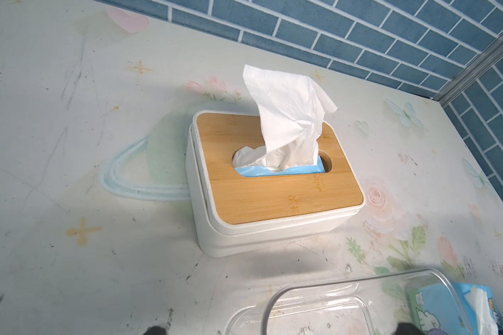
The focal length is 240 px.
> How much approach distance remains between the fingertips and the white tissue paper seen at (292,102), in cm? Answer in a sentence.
Only counting the approach direction, the white tissue paper seen at (292,102) is forward of the fingertip plane by 13.9 cm.
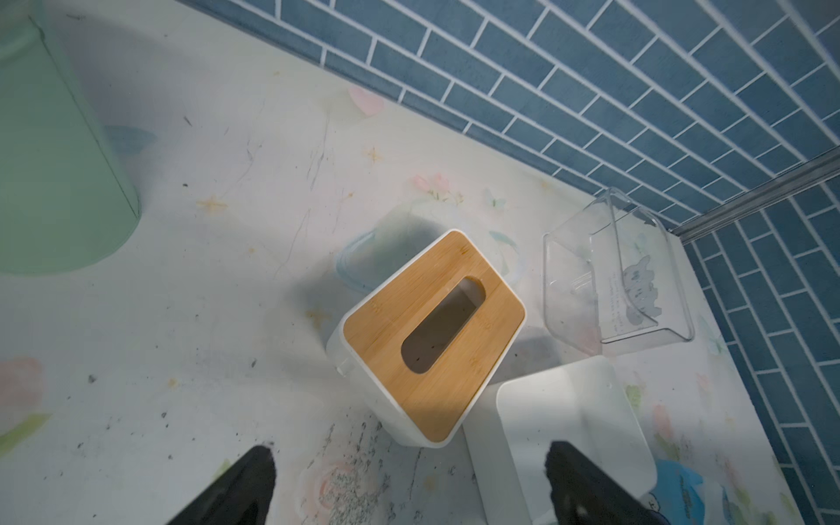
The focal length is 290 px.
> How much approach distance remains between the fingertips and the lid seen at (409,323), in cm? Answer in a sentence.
Only counting the approach direction, the lid seen at (409,323) is forward of the fingertip plane by 14.0 cm.
